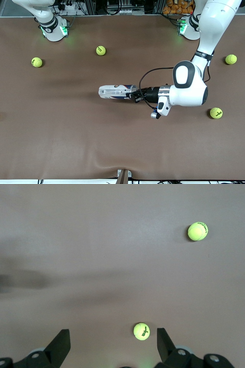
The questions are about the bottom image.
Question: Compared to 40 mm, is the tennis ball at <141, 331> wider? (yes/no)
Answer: Yes.

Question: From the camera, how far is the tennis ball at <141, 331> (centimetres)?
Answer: 61 cm.

